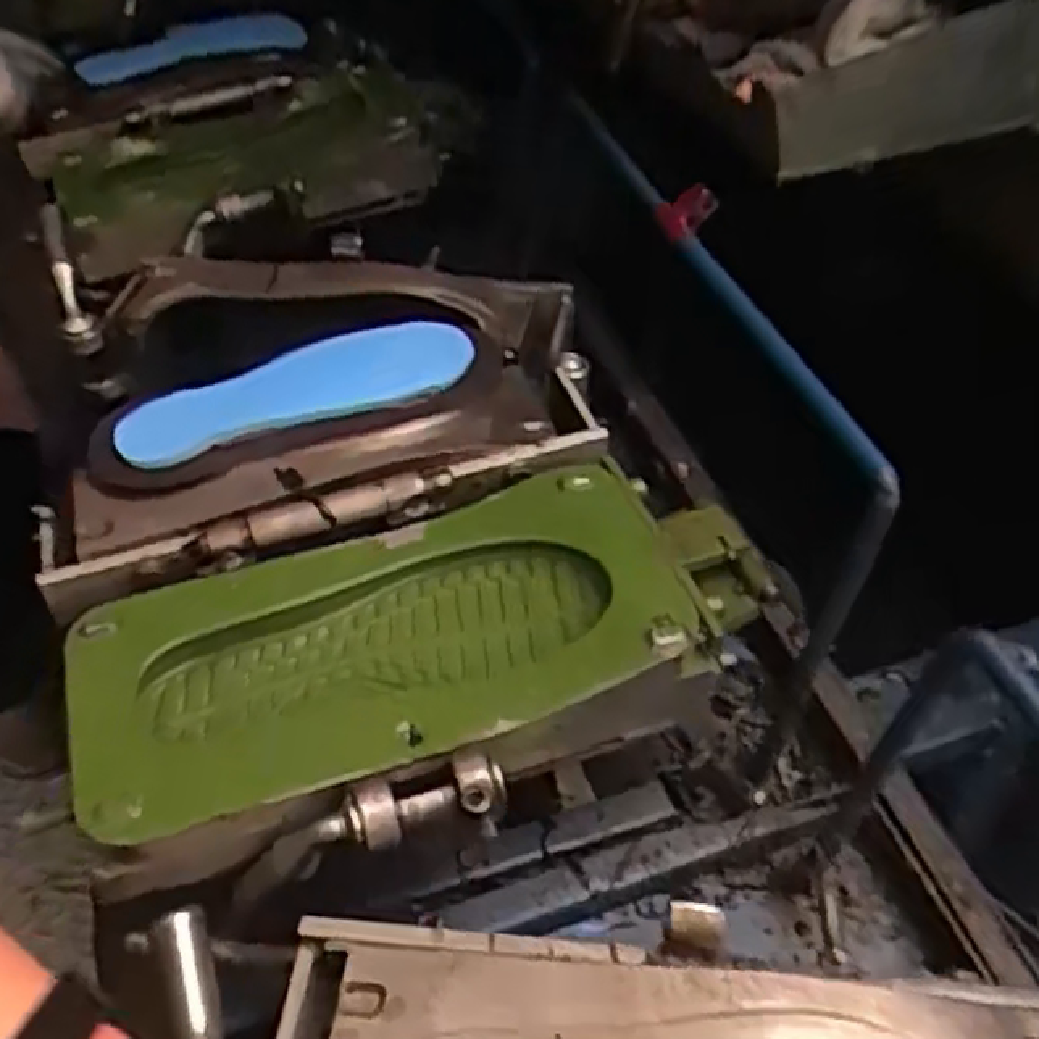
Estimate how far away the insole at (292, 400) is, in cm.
71.4
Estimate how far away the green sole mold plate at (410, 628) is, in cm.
61.7
